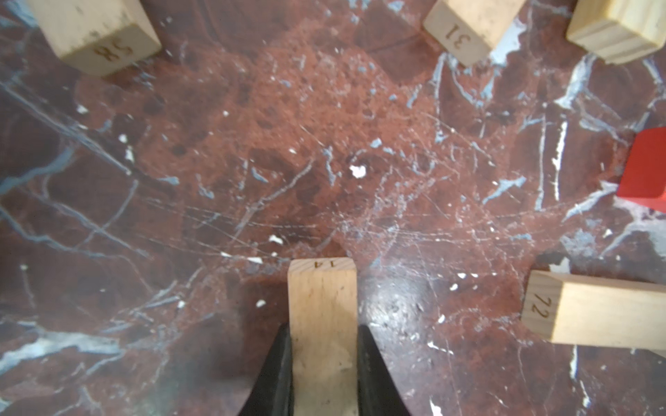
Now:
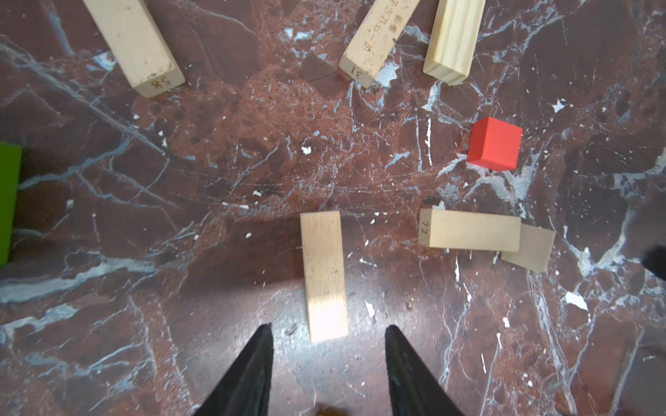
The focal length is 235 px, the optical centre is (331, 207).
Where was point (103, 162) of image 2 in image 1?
[33, 184]
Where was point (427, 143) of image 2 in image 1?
[555, 163]
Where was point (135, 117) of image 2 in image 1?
[81, 109]
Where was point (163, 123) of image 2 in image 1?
[126, 121]
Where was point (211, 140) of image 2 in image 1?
[205, 152]
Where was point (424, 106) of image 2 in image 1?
[558, 100]
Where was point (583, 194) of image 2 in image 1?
out of view
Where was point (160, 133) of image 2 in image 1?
[122, 138]
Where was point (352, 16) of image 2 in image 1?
out of view
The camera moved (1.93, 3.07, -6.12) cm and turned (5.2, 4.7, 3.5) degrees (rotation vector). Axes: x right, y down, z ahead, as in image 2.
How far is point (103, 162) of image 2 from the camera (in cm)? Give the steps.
Match in image 1: (33, 184)
Lens distortion: small
With the camera's turn undone = (33, 184) rotated by (-5.2, -4.7, -3.5) degrees = (-23, 225)
Disparity in x = -23 − 103 = -126 px
Pixels from centre = -23 − 331 = -354 px
Depth = (focal length × move right − pixels from centre × move ahead) / disparity = (235 × 1.93 − (-354) × (-6.12)) / (-126) = (453.55 − 2166.48) / (-126) = -1712.93 / (-126) = 13.6 cm
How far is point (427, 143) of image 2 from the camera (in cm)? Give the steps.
Match in image 1: (555, 163)
Lens distortion: small
With the camera's turn undone = (555, 163) rotated by (-5.2, -4.7, -3.5) degrees = (516, 175)
Disparity in x = 516 − 427 = 89 px
Pixels from centre = 516 − 331 = 185 px
Depth = (focal length × move right − pixels from centre × move ahead) / disparity = (235 × 1.93 − 185 × (-6.12)) / 89 = (453.55 − (-1132.2)) / 89 = 1585.75 / 89 = 17.8 cm
